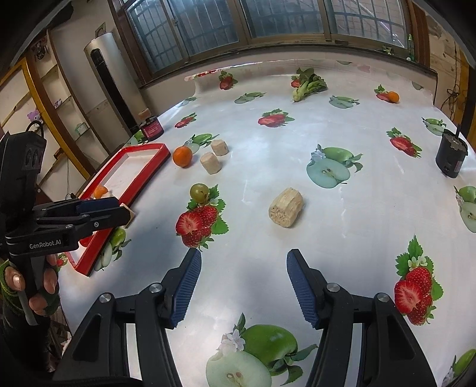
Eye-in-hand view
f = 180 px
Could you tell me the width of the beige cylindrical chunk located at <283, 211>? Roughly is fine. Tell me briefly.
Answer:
3 cm or so.
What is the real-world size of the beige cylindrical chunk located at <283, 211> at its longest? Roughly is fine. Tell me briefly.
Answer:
Around 4 cm long.
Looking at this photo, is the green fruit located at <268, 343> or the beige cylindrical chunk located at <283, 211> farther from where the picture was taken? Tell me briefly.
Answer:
The beige cylindrical chunk, by depth.
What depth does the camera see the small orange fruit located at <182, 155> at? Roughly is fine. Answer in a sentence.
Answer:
The depth is 29 cm.
